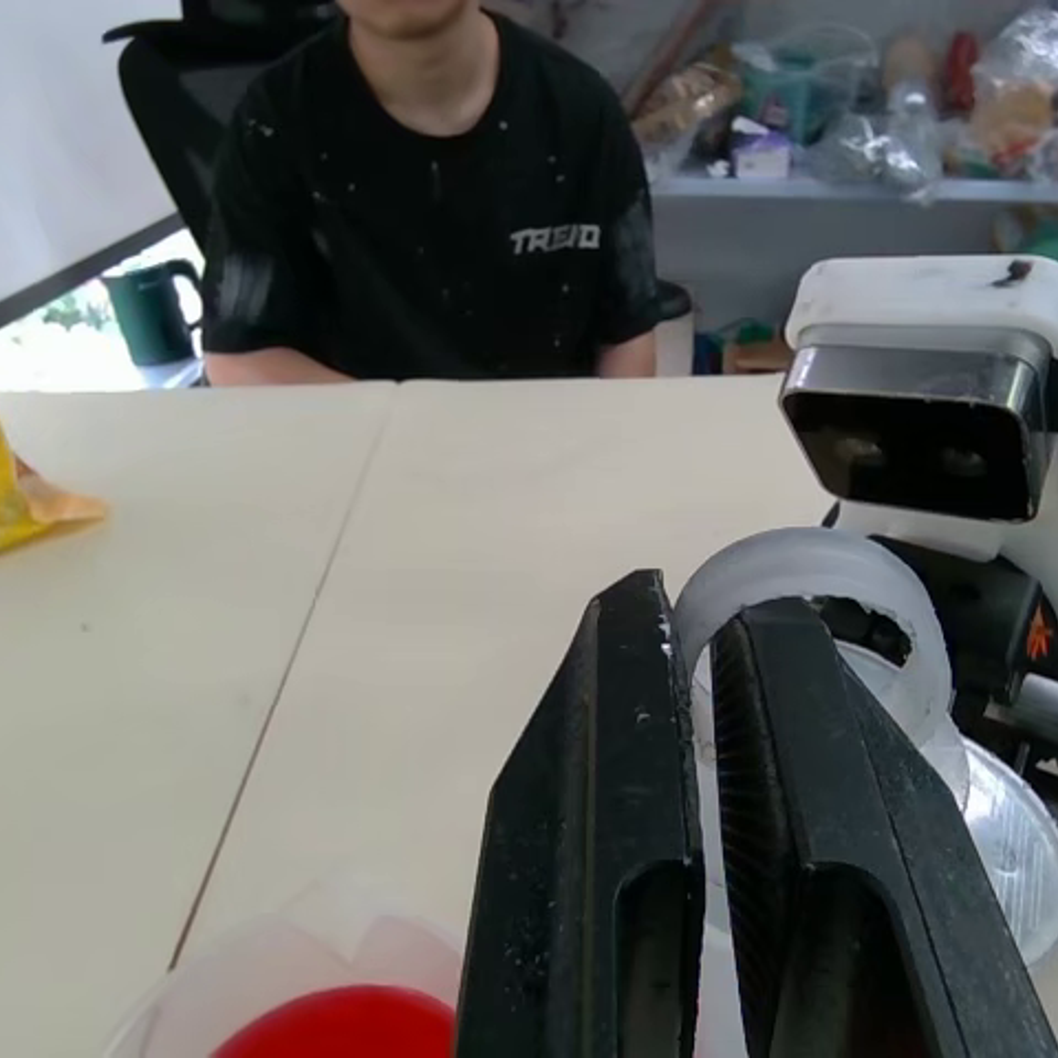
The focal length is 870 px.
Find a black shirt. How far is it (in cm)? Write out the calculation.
Location: (424, 186)
Opposite edges: (214, 198), (646, 198)
Apparent size = 646 - 214 = 432 px
Actual size ~ 43.6 cm
Distance from the camera = focal length * actual size / apparent size = 870 * 43.6 / 432 = 87.8 cm
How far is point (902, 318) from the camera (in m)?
0.143
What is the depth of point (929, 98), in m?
1.388
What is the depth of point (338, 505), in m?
0.530
